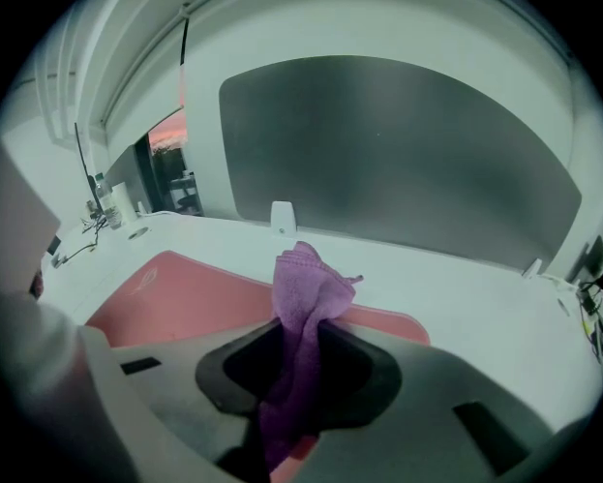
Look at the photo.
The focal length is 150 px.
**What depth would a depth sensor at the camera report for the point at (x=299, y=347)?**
90 mm

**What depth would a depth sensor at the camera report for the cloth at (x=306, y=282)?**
98 mm

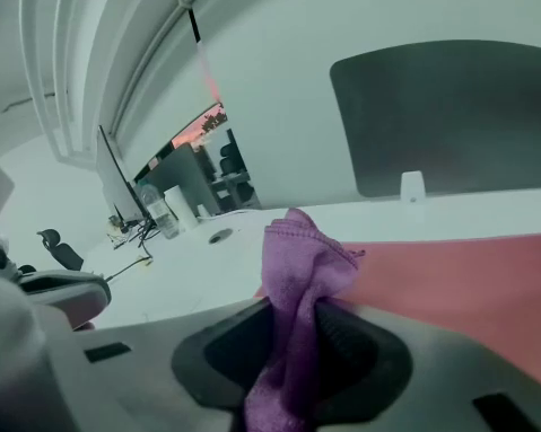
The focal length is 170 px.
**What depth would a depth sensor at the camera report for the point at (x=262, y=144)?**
643 mm

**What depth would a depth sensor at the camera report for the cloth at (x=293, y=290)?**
94 mm

